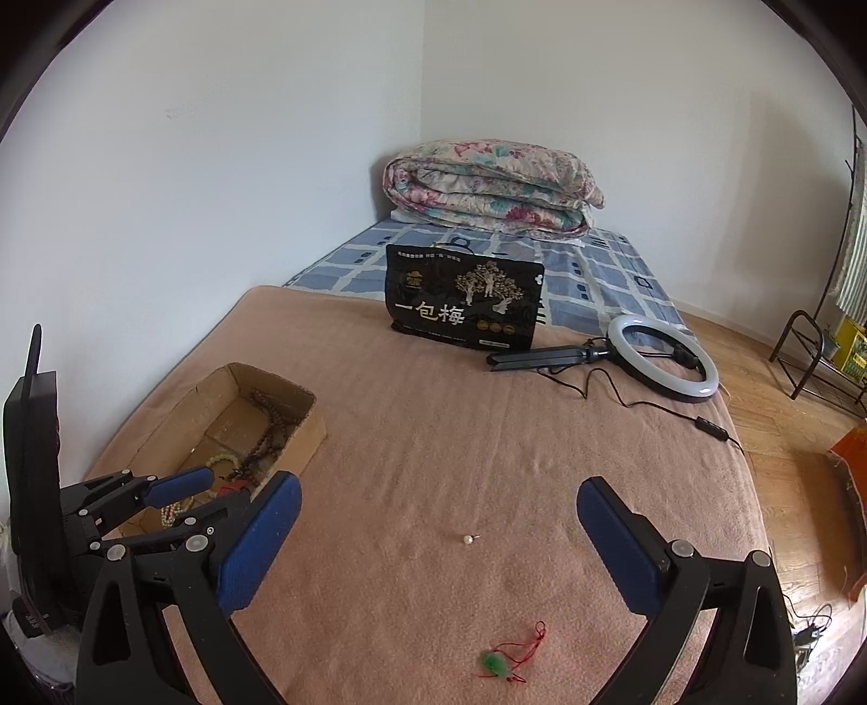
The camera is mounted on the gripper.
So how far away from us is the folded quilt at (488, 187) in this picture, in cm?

97.8 cm

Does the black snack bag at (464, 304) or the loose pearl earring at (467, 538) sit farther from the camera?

the black snack bag

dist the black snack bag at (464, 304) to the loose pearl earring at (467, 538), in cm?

32.9 cm

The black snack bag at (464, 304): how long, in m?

0.239 m

